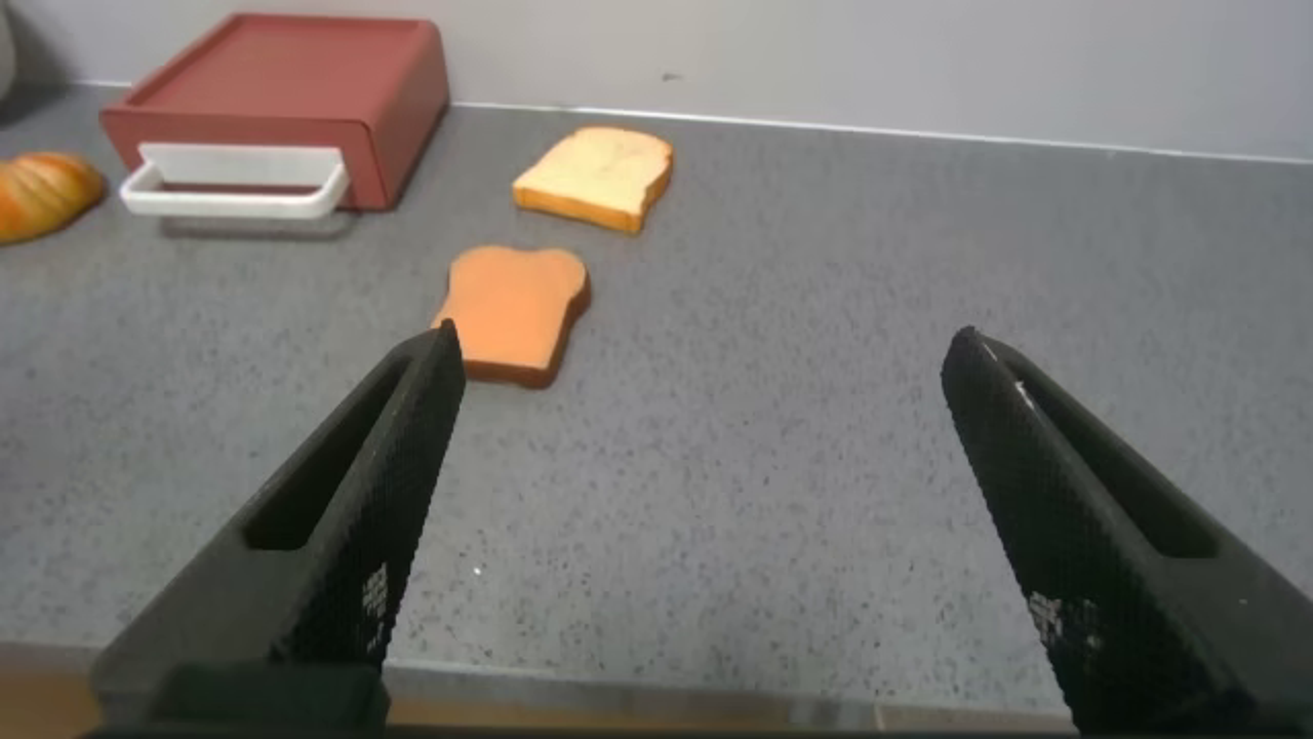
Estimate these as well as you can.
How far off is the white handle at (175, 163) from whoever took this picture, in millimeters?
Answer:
about 498 mm
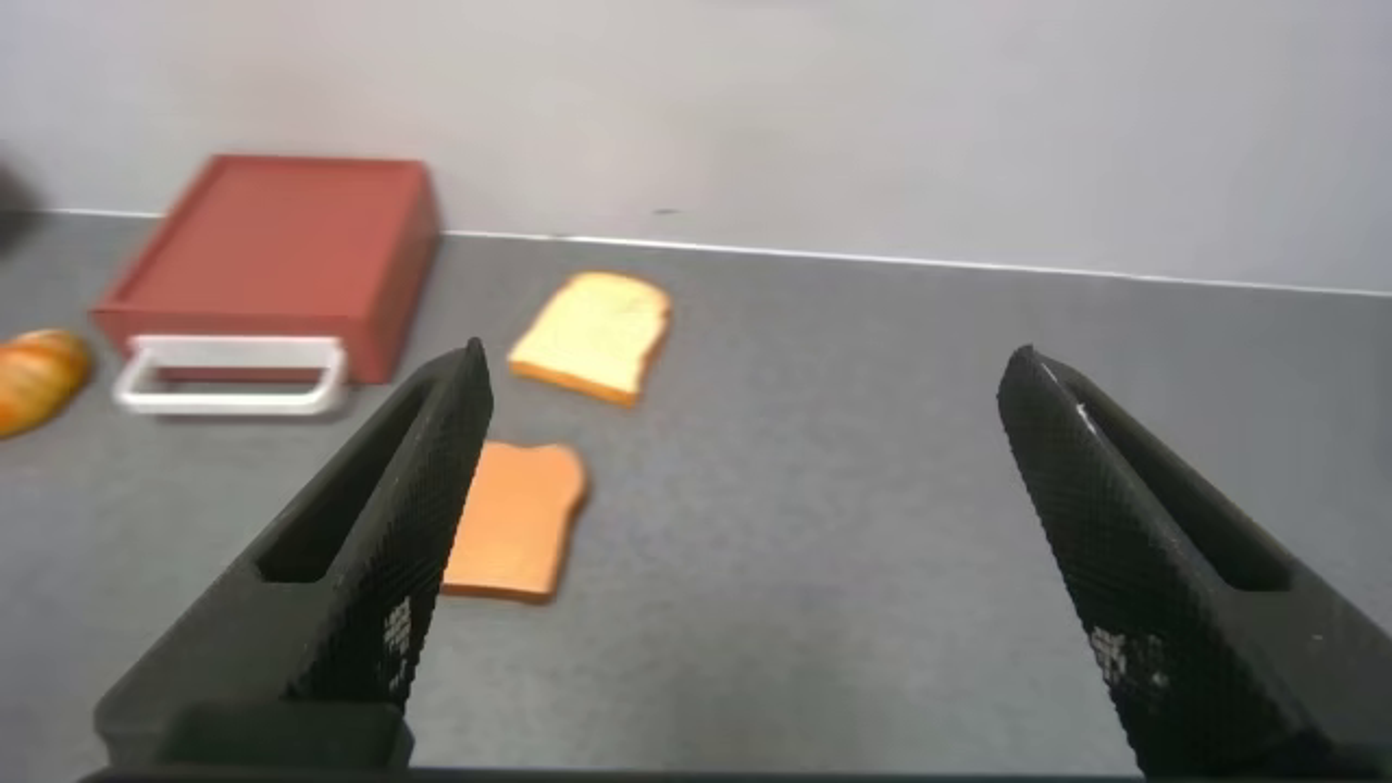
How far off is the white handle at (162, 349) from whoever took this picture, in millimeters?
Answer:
about 523 mm
